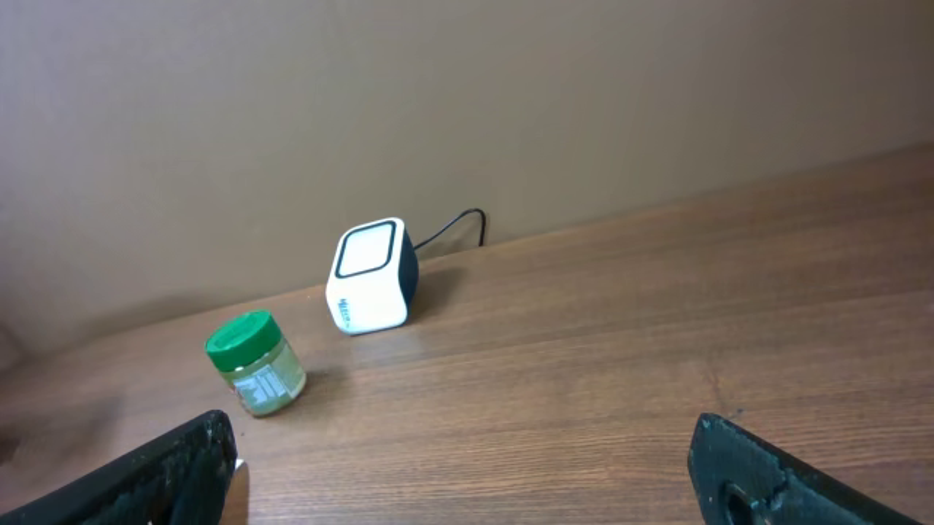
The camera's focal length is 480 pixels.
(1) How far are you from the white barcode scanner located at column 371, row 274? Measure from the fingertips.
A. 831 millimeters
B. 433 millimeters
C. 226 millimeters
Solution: B.
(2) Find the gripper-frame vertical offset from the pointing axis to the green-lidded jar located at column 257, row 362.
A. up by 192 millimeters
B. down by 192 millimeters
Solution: B.
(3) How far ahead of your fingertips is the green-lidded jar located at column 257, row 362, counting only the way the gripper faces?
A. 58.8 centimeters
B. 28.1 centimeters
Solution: B.
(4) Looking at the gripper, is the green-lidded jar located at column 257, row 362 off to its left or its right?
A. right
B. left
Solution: B.
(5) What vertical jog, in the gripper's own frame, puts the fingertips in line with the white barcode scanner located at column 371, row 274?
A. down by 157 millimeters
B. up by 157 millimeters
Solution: A.
